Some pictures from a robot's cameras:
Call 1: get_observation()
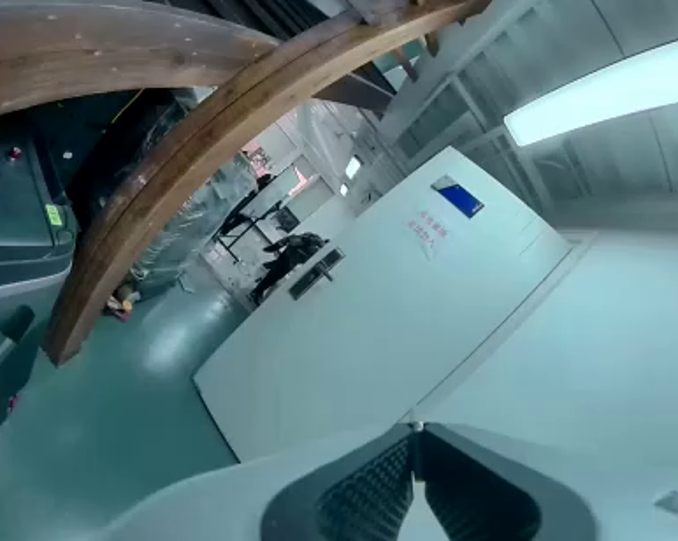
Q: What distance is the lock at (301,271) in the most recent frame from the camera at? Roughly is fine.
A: ~138 centimetres
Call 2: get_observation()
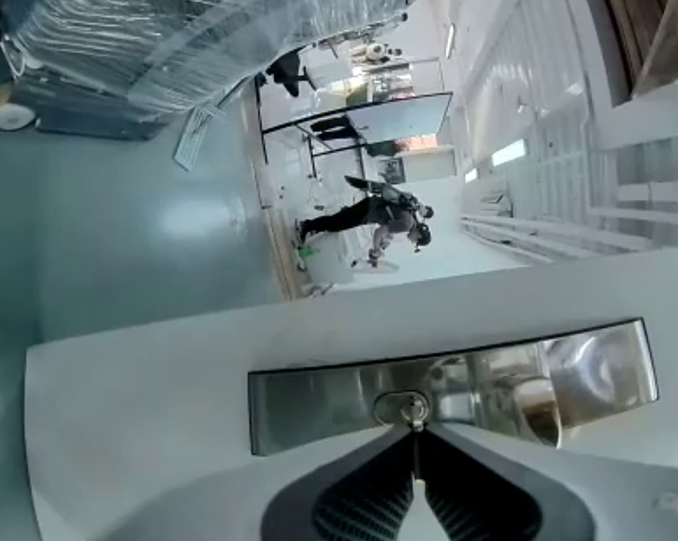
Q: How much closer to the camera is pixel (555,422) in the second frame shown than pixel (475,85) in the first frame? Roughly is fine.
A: 135 centimetres
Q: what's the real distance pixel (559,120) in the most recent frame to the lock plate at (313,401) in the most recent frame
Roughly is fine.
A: ~270 centimetres
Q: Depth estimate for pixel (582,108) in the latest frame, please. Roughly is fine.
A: ~127 centimetres
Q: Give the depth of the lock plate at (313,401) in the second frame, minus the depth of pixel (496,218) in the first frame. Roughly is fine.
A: -95 centimetres
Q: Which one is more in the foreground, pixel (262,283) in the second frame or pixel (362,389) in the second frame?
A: pixel (362,389) in the second frame
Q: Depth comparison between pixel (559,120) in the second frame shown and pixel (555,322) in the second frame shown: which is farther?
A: pixel (559,120) in the second frame shown
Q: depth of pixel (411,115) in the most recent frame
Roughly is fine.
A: ~219 centimetres
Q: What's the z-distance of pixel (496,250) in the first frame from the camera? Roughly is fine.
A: ~108 centimetres
